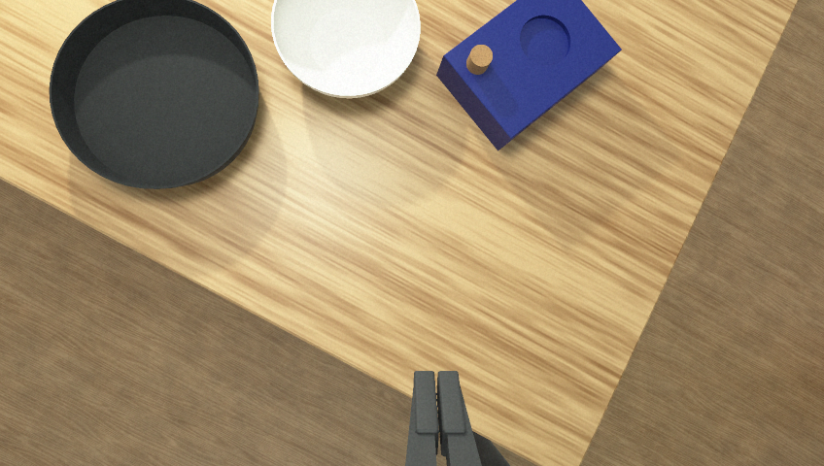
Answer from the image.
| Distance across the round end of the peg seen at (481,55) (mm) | 16 mm |
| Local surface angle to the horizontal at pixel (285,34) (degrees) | 55° |
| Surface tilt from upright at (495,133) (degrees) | 0° |
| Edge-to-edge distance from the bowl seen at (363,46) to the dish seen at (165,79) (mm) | 19 mm |
